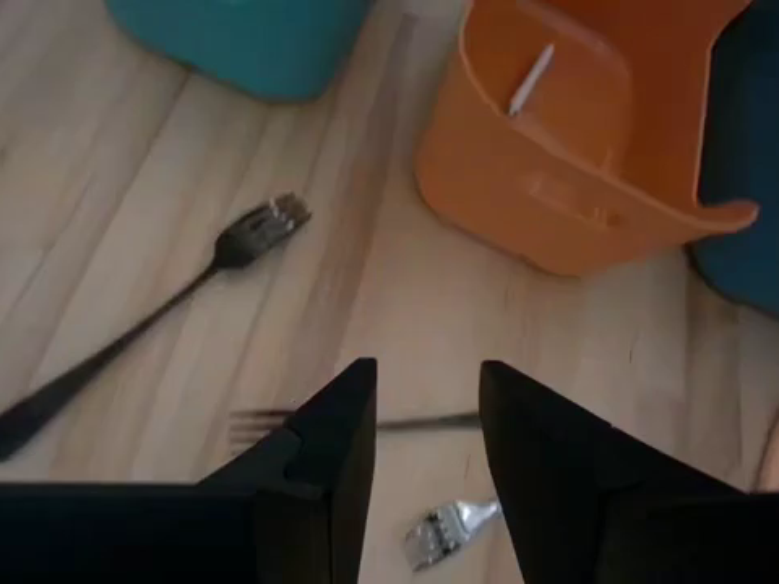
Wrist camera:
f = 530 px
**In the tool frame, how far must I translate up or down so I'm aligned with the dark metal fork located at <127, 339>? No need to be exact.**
6 centimetres down

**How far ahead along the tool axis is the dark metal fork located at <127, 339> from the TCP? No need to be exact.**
~15 centimetres

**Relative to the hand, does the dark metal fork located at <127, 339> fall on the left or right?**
left

